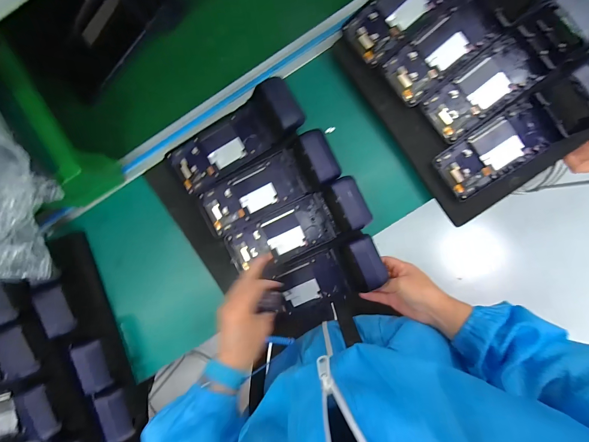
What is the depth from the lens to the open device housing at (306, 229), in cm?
42.1
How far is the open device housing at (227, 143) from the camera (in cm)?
42.5
